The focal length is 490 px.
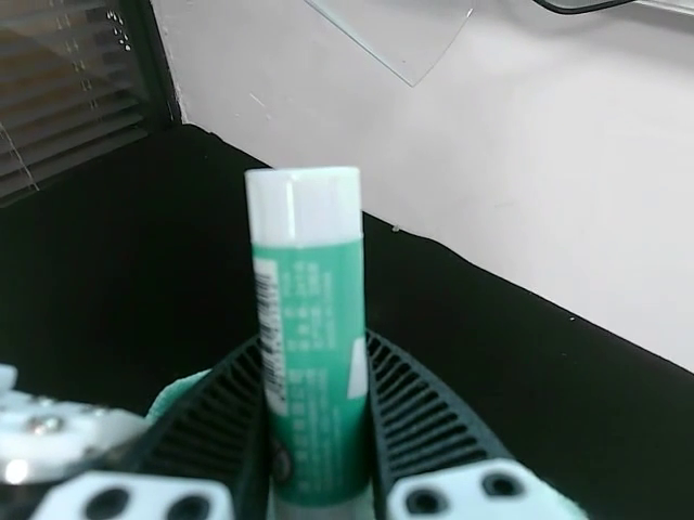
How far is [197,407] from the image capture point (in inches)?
3.80

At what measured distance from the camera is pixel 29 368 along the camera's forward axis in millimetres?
375

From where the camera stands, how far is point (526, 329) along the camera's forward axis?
0.377m

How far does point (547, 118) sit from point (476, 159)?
0.210ft

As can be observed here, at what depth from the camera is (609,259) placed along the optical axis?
0.359 meters

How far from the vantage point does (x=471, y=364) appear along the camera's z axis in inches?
14.21

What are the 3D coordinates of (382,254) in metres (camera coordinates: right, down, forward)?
(0.036, 0.001, 0.439)

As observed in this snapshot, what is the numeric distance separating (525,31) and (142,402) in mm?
362

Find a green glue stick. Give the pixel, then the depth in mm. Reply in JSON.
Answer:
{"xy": [309, 314], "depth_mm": 95}

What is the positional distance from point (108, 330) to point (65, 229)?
0.472ft

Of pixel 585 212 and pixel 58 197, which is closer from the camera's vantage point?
pixel 585 212

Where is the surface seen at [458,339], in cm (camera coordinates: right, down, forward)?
(8.8, 6.6, 37.5)

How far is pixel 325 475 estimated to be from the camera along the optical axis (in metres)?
0.099

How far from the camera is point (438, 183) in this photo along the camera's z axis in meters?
0.421

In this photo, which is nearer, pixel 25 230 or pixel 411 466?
pixel 411 466

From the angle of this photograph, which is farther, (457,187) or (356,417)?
(457,187)

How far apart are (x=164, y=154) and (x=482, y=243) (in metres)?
0.362

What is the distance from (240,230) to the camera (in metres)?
0.475
